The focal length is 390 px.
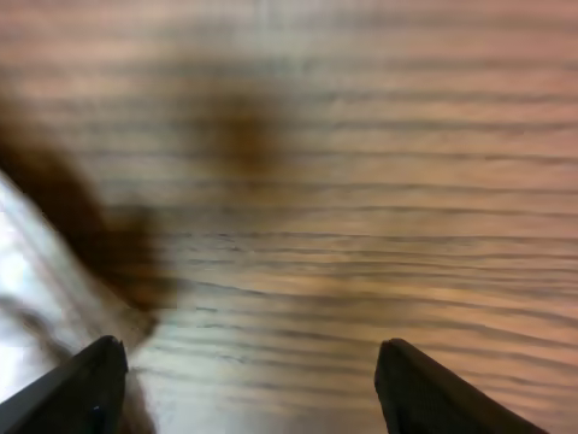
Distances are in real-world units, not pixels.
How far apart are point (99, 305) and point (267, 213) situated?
2.53 inches

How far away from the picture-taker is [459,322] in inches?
5.83

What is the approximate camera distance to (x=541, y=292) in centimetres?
14.9

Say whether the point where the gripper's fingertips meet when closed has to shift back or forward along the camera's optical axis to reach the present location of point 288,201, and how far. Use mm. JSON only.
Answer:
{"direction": "forward", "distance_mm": 33}

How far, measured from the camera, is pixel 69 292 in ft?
0.399

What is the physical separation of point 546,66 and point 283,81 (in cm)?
8.1

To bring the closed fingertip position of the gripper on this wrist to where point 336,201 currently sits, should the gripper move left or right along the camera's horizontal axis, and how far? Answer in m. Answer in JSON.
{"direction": "right", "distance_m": 0.025}

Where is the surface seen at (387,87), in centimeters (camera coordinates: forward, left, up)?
(12.2, -3.0, 4.0)

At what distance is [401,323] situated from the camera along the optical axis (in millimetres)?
145

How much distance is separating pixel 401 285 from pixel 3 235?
0.436ft

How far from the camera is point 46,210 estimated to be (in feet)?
0.383

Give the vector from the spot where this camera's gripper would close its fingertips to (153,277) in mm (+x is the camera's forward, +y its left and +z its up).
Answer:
(33, 36, 14)

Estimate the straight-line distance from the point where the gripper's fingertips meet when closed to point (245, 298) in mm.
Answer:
40

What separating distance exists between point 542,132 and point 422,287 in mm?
63

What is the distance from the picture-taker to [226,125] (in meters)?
0.118

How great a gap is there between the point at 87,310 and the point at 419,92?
0.128 meters

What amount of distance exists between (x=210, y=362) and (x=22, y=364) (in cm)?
6.6

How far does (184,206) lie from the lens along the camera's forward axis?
4.83 inches

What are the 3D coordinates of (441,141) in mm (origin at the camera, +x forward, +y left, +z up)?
(129, -48, 24)

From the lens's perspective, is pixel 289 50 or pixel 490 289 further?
pixel 490 289

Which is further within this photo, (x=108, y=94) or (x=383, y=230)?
(x=383, y=230)

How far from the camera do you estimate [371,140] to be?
0.126m

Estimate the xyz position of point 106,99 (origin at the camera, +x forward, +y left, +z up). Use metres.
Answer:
(0.111, 0.054, 0.035)

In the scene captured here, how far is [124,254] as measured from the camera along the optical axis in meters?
0.124

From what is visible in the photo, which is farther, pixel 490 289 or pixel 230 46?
pixel 490 289
